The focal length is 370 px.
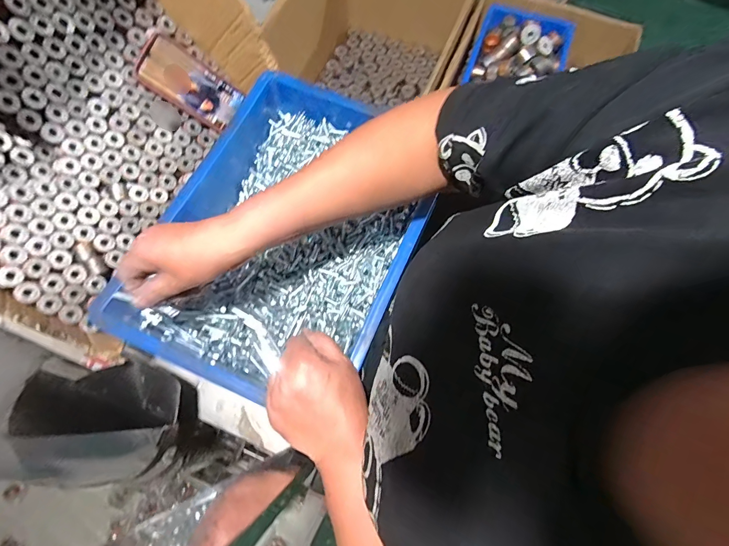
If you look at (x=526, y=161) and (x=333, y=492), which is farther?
(x=333, y=492)

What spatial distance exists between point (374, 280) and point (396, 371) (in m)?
0.241

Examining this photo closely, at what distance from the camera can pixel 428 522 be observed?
216mm

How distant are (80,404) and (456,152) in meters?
0.499

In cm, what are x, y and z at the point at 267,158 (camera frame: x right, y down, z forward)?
(-14.2, -16.8, 53.9)

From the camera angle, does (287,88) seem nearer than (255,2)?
Yes

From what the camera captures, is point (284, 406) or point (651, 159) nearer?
point (651, 159)

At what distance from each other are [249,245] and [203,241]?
3.8 cm

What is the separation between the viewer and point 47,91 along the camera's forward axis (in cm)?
43.9

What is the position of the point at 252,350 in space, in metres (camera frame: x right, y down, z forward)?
(-0.137, 0.095, 0.449)

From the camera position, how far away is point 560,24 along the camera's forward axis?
0.720 metres

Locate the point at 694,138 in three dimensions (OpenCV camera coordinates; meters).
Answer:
(0.151, -0.062, 0.168)

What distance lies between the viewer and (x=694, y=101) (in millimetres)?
172

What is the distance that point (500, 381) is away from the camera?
21.1 cm

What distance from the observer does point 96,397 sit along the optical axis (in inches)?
17.43

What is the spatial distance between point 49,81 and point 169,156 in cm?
14.6

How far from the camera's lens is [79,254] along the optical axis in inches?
18.12

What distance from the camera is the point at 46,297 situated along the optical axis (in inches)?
17.05

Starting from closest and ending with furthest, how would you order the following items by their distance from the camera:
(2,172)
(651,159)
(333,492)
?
(651,159) → (333,492) → (2,172)

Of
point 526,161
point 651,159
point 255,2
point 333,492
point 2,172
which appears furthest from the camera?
point 255,2

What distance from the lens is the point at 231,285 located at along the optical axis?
19.31 inches

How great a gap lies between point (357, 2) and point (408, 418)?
1044 millimetres

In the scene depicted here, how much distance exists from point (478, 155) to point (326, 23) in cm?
96.7
